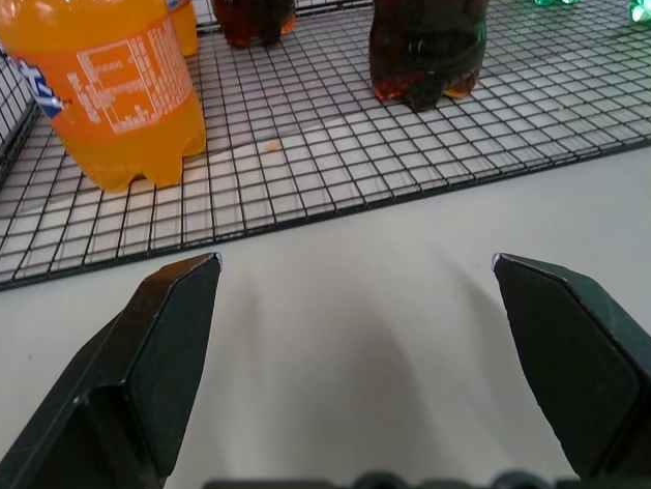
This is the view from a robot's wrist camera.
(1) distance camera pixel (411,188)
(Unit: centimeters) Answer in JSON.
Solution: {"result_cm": 20}
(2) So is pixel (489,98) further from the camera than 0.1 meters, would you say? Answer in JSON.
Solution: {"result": true}
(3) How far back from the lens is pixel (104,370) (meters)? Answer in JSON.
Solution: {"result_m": 0.06}
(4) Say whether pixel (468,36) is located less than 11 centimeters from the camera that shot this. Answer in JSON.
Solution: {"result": false}
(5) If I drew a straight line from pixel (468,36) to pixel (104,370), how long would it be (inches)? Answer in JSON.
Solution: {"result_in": 9}
